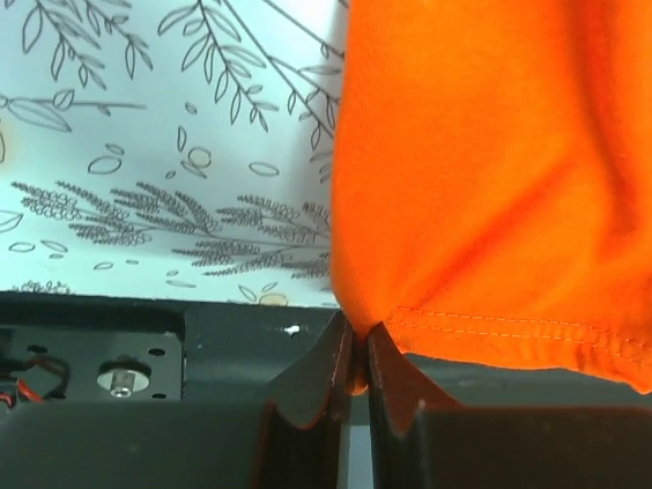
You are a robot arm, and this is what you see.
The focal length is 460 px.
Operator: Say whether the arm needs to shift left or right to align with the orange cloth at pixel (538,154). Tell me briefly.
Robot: Relative to my fingers, the orange cloth at pixel (538,154) is on my right.
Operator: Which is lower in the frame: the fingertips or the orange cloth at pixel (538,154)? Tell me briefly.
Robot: In the frame, the fingertips appear lower than the orange cloth at pixel (538,154).
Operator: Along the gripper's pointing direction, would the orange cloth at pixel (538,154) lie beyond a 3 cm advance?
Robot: No.
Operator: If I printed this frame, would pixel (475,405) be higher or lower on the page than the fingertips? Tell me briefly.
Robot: Pixel (475,405) is lower in the frame.
